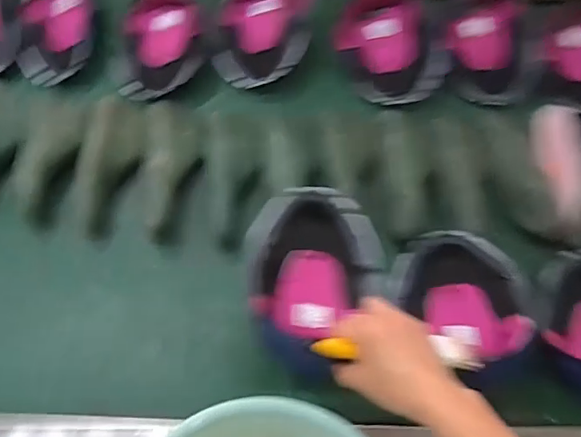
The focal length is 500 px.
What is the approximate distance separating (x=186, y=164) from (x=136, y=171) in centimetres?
7.7

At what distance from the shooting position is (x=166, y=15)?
859mm

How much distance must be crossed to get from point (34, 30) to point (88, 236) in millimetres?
407

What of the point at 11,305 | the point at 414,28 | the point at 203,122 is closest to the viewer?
the point at 11,305

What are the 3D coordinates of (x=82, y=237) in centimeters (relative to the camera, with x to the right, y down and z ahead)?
(-30.2, 2.8, 70.5)

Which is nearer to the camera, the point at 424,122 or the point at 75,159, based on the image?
the point at 75,159

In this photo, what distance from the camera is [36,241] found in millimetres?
693

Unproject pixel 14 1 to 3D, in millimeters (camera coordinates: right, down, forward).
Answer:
(-490, -386, 843)

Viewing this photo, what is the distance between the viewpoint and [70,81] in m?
0.807

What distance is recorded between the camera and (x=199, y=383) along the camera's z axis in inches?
27.36

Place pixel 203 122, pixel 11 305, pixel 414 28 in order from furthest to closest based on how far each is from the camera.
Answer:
pixel 414 28 > pixel 203 122 > pixel 11 305

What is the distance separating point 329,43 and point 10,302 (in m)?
0.655

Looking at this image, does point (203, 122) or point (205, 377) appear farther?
point (203, 122)

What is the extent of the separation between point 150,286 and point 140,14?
0.481 meters

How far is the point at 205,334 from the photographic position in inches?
28.05

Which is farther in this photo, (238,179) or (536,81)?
(536,81)

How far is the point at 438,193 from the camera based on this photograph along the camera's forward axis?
2.603 feet

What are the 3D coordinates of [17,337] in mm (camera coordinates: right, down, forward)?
(-368, 161, 647)

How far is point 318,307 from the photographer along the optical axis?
58.1 centimetres

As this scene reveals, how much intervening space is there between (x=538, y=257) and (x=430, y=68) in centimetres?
34.6

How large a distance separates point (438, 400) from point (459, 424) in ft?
0.076

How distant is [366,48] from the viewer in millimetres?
880

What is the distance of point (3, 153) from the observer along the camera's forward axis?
704mm
